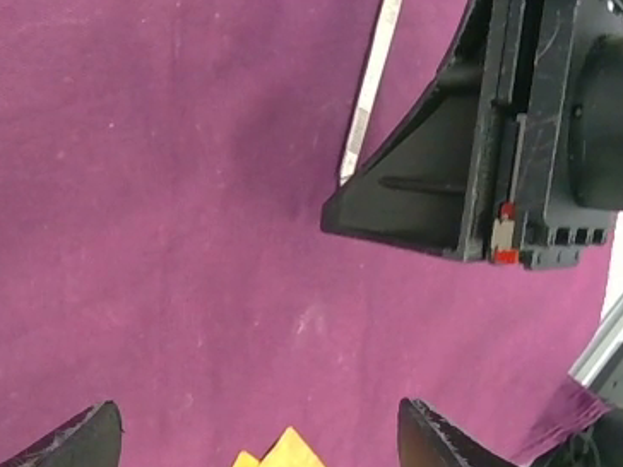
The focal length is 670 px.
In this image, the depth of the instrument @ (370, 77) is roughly 316 mm.
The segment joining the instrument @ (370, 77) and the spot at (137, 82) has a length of 122 mm.
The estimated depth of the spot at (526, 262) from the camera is 219 mm.
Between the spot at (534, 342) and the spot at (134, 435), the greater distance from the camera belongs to the spot at (534, 342).
